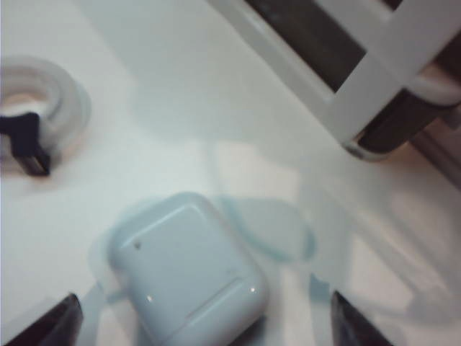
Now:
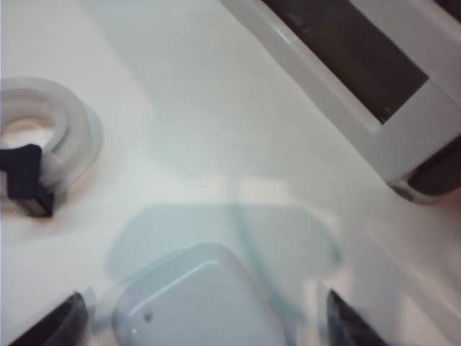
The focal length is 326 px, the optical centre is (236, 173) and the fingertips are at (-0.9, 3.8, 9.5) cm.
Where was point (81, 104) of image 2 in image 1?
[72, 80]
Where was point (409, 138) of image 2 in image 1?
[356, 104]
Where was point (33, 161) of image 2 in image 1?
[33, 126]
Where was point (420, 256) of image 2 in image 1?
[368, 203]
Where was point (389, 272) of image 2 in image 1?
[341, 216]
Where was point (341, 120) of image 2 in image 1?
[301, 91]
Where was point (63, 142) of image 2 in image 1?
[56, 112]
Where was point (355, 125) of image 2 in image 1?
[313, 94]
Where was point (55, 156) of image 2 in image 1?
[50, 124]
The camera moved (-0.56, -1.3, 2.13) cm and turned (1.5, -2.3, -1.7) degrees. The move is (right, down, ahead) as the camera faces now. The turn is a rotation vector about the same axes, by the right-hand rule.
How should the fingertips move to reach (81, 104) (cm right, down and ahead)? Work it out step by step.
In image 1: (72, 80)
Lens distortion: small, but there's too little parallax to triangulate reliably
Depth ≈ 12.8 cm
Right of the camera = (x - centre x) × depth / focal length = (81 - 236) × 12.8 / 326 = -6.1 cm
Down from the camera = (y - centre y) × depth / focal length = (104 - 173) × 12.8 / 326 = -2.7 cm
Offset = (right, down, depth) - fingertips = (-6.1, -2.7, 12.8) - (-0.9, 3.8, 9.5) = (-5.2, -6.5, 3.3) cm
Would closing now pinch that exact spot? no
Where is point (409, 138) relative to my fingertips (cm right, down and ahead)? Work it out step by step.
In image 1: (356, 104)
Lens distortion: small
Without the rotation = (356, 104) rotated by (-1.5, 2.3, 1.7) degrees = (372, 116)
Disparity in x = 372 - 409 = -37 px
Pixels from centre = 372 - 236 = 136 px
Depth = (focal length × move right - pixels from centre × move ahead) / disparity = (326 × (-0.56) - 136 × 2.13) / (-37) = (-182.56 - 289.68) / (-37) = -472.24 / (-37) = 12.8 cm
Right of the camera = (x - centre x) × depth / focal length = (409 - 236) × 12.8 / 326 = 6.8 cm
Down from the camera = (y - centre y) × depth / focal length = (138 - 173) × 12.8 / 326 = -1.4 cm
Offset = (right, down, depth) - fingertips = (6.8, -1.4, 12.8) - (-0.9, 3.8, 9.5) = (7.7, -5.2, 3.3) cm
Would closing now pinch that exact spot? no
